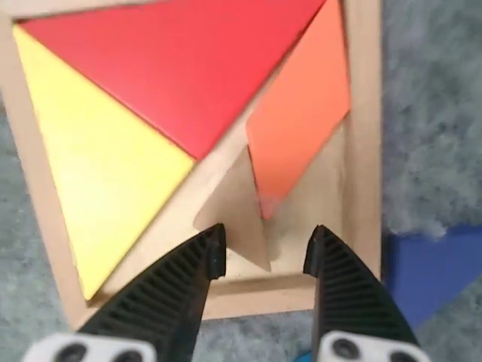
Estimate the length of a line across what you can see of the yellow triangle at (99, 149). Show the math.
Physical span ≈ 4.2 cm
Edges: (49, 163), (160, 133)
Span in pixels = √((160 − 49)² + (163 − 133)²) = 115 px
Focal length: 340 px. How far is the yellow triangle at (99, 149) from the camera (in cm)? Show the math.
Distance from the camera = focal length × physical span / span in pixels = 340 × 4.2 / 115 = 12.4 cm
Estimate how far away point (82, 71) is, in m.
0.12
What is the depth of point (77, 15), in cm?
11.2
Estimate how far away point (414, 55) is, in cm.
11.7
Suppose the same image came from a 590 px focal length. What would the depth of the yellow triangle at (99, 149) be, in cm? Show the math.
Distance from the camera = focal length × physical span / span in pixels = 590 × 4.2 / 115 = 21.5 cm
